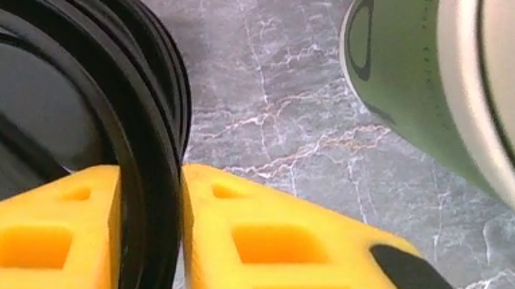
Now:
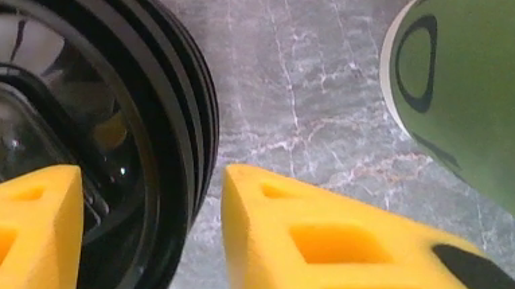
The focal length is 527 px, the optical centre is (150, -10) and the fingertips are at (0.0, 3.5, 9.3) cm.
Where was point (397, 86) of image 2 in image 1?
[350, 63]
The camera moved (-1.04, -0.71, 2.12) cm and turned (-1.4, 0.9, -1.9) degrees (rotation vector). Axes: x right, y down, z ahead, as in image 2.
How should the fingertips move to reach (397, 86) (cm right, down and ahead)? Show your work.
Same point in image 1: (350, 63)
Lens distortion: small
Corrected for the turn = (350, 63) rotated by (1.4, -0.9, 1.9) degrees = (338, 56)
Shift in x = 338 − 397 = -59 px
Pixels from centre = 338 − 150 = 188 px
Depth = (focal length × move right − pixels from centre × move ahead) / shift = (527 × (-1.04) − 188 × 2.12) / (-59) = (-548.08 − 398.56) / (-59) = -946.64 / (-59) = 16.0 cm
Right of the camera = (x − centre x) × depth / focal length = (397 − 150) × 16.0 / 527 = 7.5 cm
Down from the camera = (y − centre y) × depth / focal length = (86 − (-10)) × 16.0 / 527 = 2.9 cm
Offset = (right, down, depth) − fingertips = (7.5, 2.9, 16.0) − (0.0, 3.5, 9.3) = (7.5, -0.6, 6.7) cm
If I closed now, would that point be between the fingertips? no
